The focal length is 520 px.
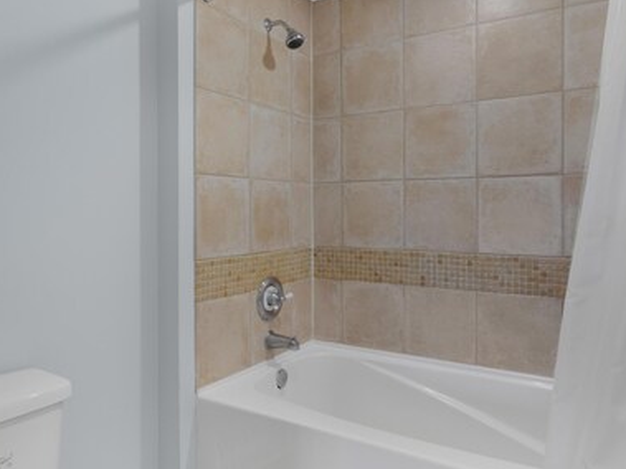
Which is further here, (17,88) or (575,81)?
(575,81)

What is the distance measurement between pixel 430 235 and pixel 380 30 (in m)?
0.95

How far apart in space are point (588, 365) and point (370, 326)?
1283mm

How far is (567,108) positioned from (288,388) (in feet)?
5.18

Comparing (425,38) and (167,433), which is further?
(425,38)

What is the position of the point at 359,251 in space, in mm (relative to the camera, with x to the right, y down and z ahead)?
(216, 80, 2469)

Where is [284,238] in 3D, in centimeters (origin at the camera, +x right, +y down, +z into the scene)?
(-13, 2, 239)

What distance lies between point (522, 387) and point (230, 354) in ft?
3.73

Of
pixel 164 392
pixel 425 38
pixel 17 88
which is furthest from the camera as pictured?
pixel 425 38

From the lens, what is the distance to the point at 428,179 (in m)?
2.27

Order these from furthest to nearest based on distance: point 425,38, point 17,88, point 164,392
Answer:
point 425,38
point 164,392
point 17,88

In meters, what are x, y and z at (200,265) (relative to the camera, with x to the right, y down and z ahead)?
(-0.41, 0.11, 1.92)

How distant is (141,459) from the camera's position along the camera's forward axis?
6.11ft

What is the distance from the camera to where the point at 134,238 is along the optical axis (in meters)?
1.80

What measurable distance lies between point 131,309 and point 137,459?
0.53 metres

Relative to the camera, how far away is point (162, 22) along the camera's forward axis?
6.05 feet

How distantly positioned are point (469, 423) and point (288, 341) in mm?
806

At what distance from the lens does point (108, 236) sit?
1.71 m

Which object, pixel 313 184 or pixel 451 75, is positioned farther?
pixel 313 184

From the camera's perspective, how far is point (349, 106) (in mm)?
2452

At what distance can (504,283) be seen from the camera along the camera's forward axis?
2125 millimetres

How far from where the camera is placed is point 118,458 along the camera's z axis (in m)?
1.77

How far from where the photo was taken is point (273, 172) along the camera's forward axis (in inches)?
90.3
